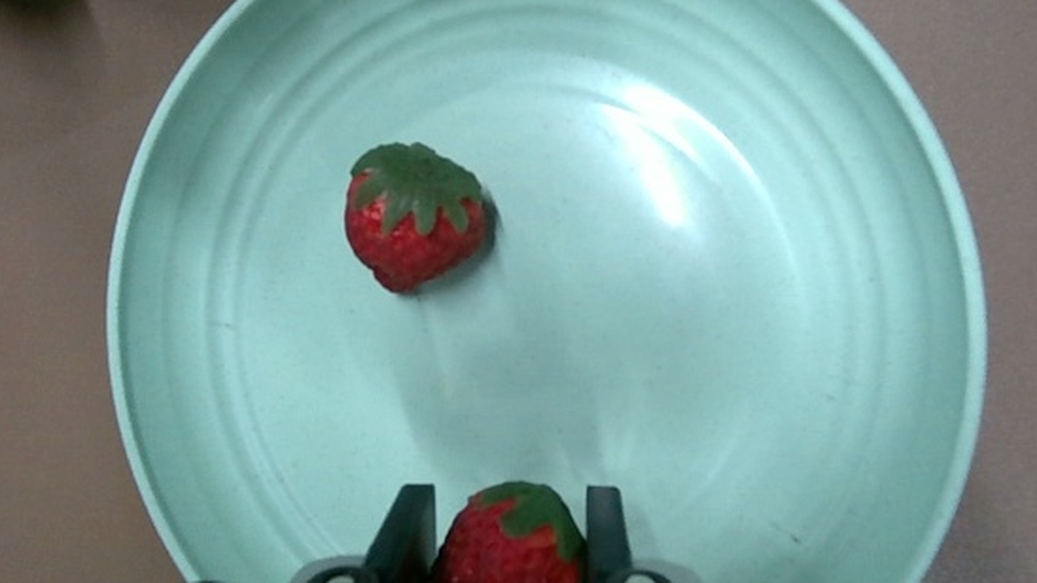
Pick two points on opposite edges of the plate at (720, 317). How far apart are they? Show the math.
Physical span: about 19.3 cm
Edge pixels: (119, 222), (978, 275)
Apparent span = sqrt((978 - 119)^2 + (275 - 222)^2) = 861 px
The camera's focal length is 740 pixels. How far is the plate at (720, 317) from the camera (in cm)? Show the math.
Depth = focal length * physical span / apparent span = 740 * 19.3 / 861 = 16.6 cm
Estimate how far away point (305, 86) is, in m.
0.183
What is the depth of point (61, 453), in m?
0.218
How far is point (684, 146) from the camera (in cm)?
17.2
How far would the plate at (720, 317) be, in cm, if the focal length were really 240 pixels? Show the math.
Depth = focal length * physical span / apparent span = 240 * 19.3 / 861 = 5.4 cm
